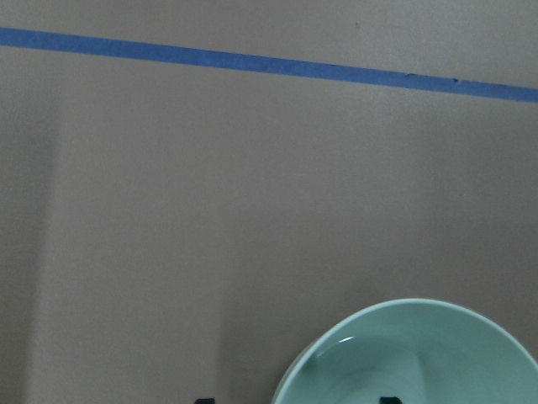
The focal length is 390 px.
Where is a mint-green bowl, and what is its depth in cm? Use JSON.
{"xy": [417, 351], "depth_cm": 18.0}
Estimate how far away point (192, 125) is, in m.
0.193
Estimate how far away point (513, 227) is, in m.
0.214
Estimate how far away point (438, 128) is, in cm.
22.0
